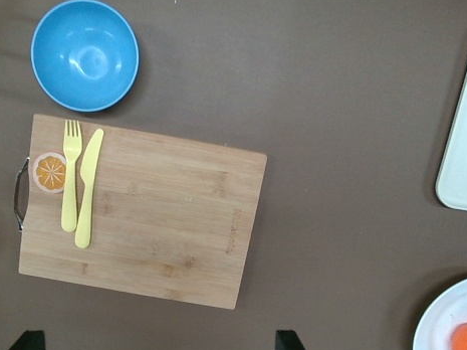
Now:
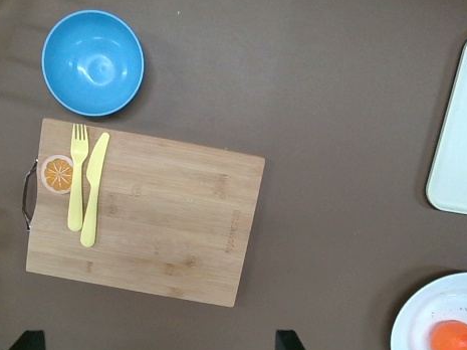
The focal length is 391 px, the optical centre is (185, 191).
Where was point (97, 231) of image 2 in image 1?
[92, 232]
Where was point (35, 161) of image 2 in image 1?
[27, 159]
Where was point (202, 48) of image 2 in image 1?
[200, 39]
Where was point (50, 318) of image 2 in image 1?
[45, 320]
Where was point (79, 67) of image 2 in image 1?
[71, 60]
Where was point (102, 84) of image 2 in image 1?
[96, 78]
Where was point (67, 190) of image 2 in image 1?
[60, 189]
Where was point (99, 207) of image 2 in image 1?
[94, 207]
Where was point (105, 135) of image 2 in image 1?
[100, 131]
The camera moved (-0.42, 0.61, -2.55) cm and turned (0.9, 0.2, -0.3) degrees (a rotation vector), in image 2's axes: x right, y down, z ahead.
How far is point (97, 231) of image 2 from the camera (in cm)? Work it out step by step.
In image 1: (92, 232)
Lens distortion: small
Without the rotation = (92, 232) rotated by (-0.9, -0.2, 0.3) degrees = (90, 238)
Disparity in x = 90 - 97 = -7 px, too small to triangulate
Depth ~ 59.0 cm
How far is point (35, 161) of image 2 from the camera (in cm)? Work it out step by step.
In image 1: (27, 159)
Lens distortion: small
Without the rotation = (27, 159) rotated by (-0.9, -0.2, 0.3) degrees = (26, 164)
Disparity in x = 26 - 35 = -9 px, too small to triangulate
Depth ~ 58.5 cm
